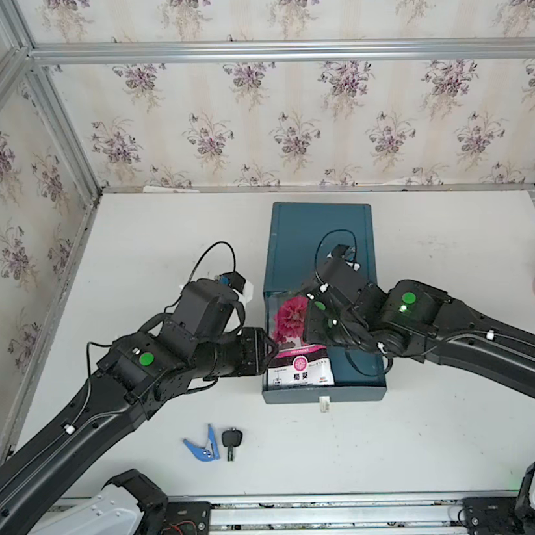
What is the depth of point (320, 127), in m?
1.14
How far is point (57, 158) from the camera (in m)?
1.11
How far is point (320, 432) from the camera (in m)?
0.84
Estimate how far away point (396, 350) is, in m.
0.51
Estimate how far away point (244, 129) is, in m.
1.14
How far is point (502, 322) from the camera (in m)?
0.50
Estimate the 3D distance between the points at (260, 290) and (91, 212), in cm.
67.4
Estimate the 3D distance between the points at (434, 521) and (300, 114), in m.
0.85
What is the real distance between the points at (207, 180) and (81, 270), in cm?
37.6
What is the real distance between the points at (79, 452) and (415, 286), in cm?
38.1
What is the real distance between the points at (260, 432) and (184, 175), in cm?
67.7
